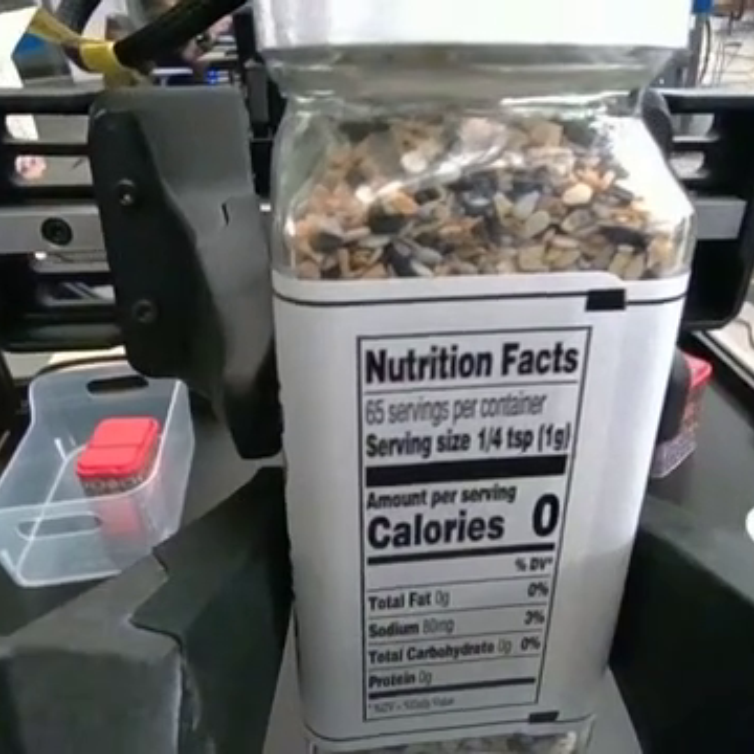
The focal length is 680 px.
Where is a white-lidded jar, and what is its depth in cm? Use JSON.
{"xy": [484, 210], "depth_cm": 6.5}
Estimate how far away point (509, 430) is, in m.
0.07
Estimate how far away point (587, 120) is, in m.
0.07
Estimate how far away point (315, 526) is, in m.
0.08
